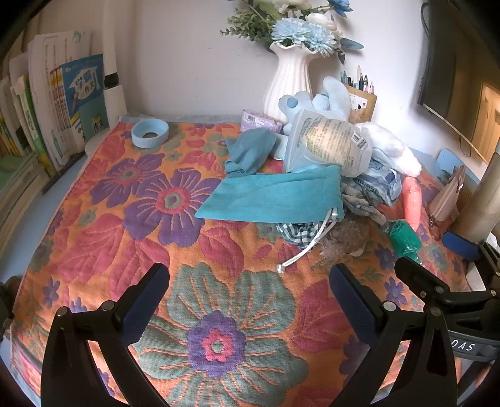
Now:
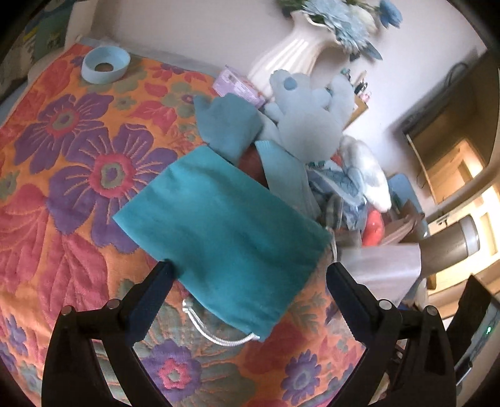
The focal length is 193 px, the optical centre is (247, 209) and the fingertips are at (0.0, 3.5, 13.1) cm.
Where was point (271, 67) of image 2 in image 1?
[276, 97]
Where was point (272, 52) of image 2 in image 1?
[272, 85]
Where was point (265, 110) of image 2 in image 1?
[284, 131]
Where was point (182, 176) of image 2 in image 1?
[227, 192]
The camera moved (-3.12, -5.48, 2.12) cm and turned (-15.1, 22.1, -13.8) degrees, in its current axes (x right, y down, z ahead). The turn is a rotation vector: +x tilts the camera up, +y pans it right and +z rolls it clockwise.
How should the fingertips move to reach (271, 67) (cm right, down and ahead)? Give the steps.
In image 1: (276, 97)
Lens distortion: too large to triangulate
Depth by eye ≈ 20.8 cm
Right of the camera ≈ 3.2 cm
Down from the camera ≈ -19.1 cm
From the fingertips = (right, down, depth) - fingertips = (3.2, -19.1, 20.8) - (0.0, 3.5, 13.1) = (3.2, -22.6, 7.7) cm
Would the fingertips close on that exact spot? no
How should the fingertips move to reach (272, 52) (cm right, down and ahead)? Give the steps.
In image 1: (272, 85)
Lens distortion: too large to triangulate
Depth by eye ≈ 20.0 cm
Right of the camera ≈ 3.4 cm
Down from the camera ≈ -21.7 cm
From the fingertips = (right, down, depth) - fingertips = (3.4, -21.7, 20.0) - (0.0, 3.5, 13.1) = (3.4, -25.2, 6.9) cm
Would the fingertips close on that exact spot? no
